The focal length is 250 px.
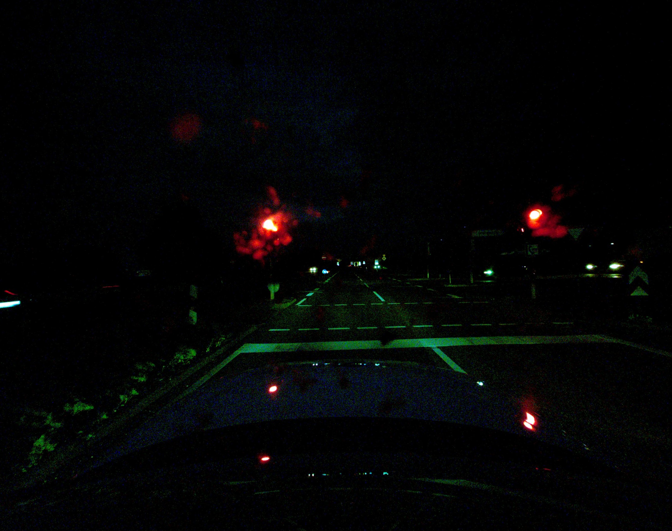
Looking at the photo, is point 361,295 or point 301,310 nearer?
point 301,310

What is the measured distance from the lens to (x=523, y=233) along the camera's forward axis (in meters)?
10.1

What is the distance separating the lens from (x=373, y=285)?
19.3 m

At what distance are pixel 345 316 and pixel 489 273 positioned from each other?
19698 mm

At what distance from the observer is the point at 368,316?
7501mm

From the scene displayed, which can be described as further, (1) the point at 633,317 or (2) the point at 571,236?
(2) the point at 571,236

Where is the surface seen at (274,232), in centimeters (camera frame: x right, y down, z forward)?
(-289, -135, 1107)

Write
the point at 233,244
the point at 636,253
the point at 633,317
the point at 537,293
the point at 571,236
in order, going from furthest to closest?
the point at 233,244, the point at 636,253, the point at 537,293, the point at 571,236, the point at 633,317

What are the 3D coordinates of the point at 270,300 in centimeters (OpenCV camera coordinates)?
(-296, 153, 1052)

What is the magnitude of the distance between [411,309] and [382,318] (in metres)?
1.57

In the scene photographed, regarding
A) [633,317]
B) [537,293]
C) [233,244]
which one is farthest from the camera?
[233,244]

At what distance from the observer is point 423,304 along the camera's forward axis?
963cm

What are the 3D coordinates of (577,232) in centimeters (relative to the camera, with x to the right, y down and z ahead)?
(962, -126, 1021)

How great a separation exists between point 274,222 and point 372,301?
534cm

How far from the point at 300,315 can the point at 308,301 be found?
10.4ft

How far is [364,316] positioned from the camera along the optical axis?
7.58 metres

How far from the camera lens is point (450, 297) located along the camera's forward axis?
11517 millimetres

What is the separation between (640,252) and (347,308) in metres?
30.8

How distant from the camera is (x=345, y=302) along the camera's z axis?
1048cm

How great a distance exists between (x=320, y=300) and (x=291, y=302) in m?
1.56

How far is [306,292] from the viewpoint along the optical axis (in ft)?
47.9

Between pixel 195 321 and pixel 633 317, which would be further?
pixel 633 317

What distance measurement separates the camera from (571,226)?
10273mm
